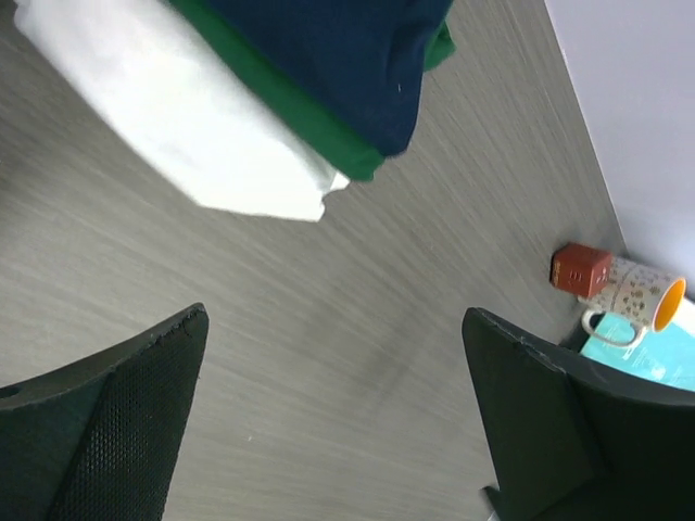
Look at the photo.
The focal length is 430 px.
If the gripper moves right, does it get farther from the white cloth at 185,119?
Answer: Yes.
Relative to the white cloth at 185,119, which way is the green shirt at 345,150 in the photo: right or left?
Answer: Right.
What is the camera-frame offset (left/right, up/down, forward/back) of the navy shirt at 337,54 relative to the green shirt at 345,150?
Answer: Left by 0.2 inches; up by 1.6 inches; back by 1.7 inches.
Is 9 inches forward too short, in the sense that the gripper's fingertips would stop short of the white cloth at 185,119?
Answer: No.
